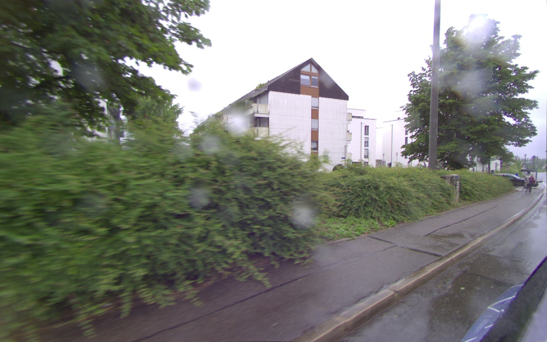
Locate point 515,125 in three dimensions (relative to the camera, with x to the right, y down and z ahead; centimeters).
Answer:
(1894, -315, 2177)

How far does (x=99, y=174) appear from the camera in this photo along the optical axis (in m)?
2.78

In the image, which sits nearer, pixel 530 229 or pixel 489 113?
pixel 530 229

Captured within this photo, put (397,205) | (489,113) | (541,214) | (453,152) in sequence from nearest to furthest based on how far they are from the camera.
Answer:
(397,205) < (541,214) < (489,113) < (453,152)

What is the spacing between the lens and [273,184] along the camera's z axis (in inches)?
154

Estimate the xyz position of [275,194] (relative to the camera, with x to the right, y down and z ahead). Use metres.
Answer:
(0.07, 0.37, 4.05)

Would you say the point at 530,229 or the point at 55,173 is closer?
the point at 55,173

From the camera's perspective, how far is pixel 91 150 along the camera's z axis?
9.67 feet

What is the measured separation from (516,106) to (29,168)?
2854 cm

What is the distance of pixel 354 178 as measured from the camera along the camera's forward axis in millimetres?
7662

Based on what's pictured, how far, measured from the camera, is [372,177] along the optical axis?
7441 millimetres

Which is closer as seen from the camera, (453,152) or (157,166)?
(157,166)

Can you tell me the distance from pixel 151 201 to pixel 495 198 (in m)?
15.9

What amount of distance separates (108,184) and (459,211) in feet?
32.5

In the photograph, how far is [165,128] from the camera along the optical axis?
5201cm

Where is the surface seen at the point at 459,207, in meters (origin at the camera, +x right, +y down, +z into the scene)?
(6.62, 1.33, 9.86)

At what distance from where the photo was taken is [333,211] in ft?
24.6

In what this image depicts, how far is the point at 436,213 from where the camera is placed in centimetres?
832

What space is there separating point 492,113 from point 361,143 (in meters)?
50.0

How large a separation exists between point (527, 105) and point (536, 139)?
127 inches

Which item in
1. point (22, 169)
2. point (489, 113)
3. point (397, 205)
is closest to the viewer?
point (22, 169)

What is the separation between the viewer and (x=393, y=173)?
343 inches

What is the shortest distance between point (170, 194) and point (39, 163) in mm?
1130
